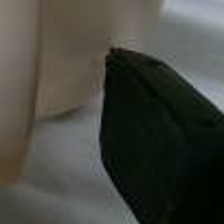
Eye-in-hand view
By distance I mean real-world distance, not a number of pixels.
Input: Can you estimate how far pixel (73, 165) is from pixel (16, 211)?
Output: approx 1.9 centimeters
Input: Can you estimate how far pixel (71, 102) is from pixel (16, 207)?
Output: approx 3.0 centimeters
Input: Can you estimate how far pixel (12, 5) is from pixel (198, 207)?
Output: approx 4.3 centimeters
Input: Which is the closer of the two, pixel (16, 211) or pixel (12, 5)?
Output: Pixel (12, 5) is closer to the camera.
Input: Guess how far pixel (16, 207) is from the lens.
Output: Estimated at 11.9 centimeters.
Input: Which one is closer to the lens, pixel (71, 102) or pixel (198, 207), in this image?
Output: It looks like pixel (198, 207) is nearer.
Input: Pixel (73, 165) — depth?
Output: Roughly 12.7 centimeters.
